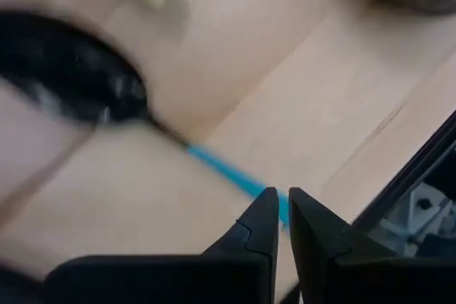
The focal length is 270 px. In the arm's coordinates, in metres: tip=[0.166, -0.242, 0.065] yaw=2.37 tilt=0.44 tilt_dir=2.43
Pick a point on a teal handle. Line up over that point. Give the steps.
Teal handle: pixel (248, 185)
Spot straight below the gripper: (230, 152)
Gap right in the image ≈ 0.012 m
Gap up in the image ≈ -0.025 m
Image right, in the arm's axes = (cos(yaw), sin(yaw)) = (cos(2.37), sin(2.37)) = (-0.717, 0.697)
Image up, in the arm's axes = (-sin(yaw), cos(yaw)) = (-0.697, -0.717)
Move = gap right * image right + gap up * image up = 0.012 * (-0.717, 0.697) + (-0.025) * (-0.697, -0.717) = (0.009, 0.026) m
New position = tip + move = (0.166, -0.242) + (0.009, 0.026) = (0.175, -0.216) m
Distance to move = sqrt(0.009^2 + 0.026^2) = 0.028 m
Lined up already (within 0.02 m)? 0.028 >= 0.02, so no
